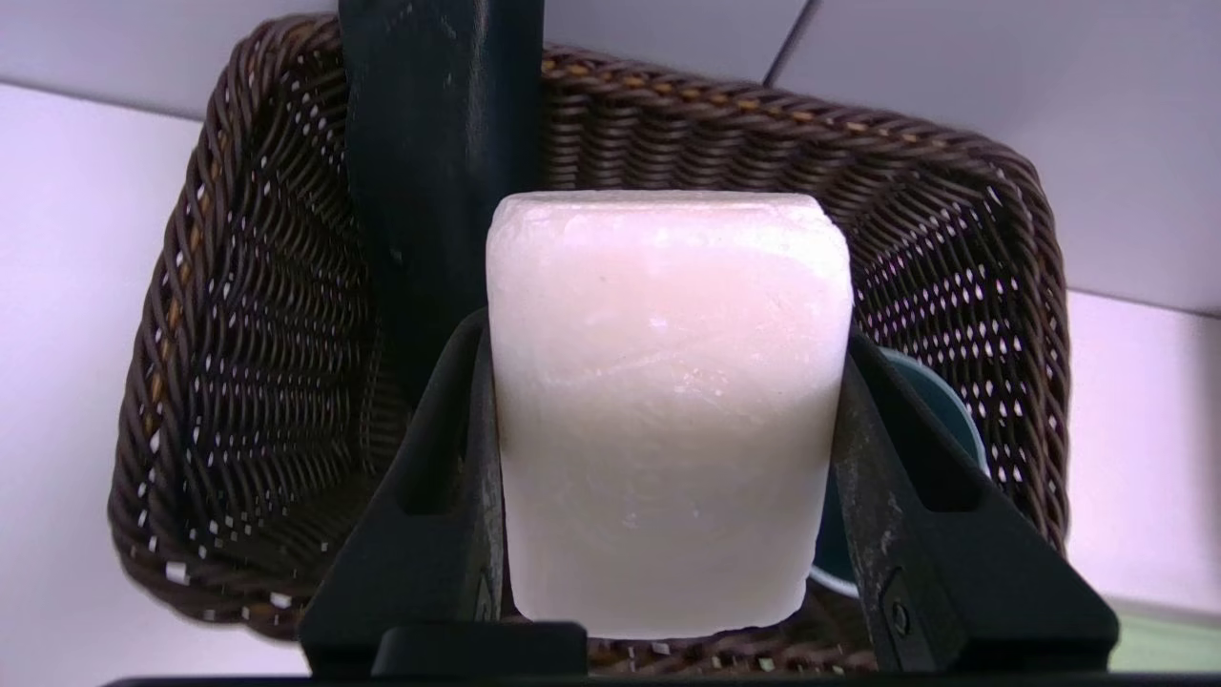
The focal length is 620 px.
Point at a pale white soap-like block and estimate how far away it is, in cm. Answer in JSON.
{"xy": [672, 292], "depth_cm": 10.3}
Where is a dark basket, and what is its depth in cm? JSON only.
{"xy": [264, 416], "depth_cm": 22.0}
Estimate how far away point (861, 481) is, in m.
0.101
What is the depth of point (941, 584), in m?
0.073
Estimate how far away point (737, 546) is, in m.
0.118
